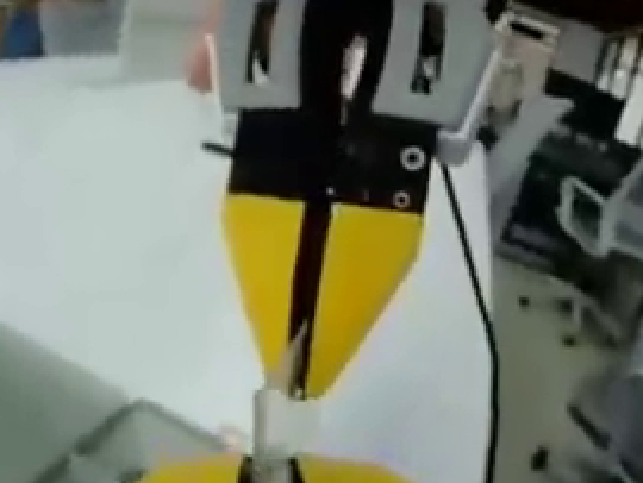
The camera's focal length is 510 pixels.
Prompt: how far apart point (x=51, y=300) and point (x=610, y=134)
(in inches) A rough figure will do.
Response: 142 inches

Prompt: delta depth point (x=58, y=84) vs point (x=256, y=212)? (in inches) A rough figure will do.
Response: 32 inches

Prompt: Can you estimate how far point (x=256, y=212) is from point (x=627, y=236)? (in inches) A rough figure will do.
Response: 100 inches

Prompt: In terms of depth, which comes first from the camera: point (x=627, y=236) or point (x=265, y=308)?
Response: point (x=265, y=308)

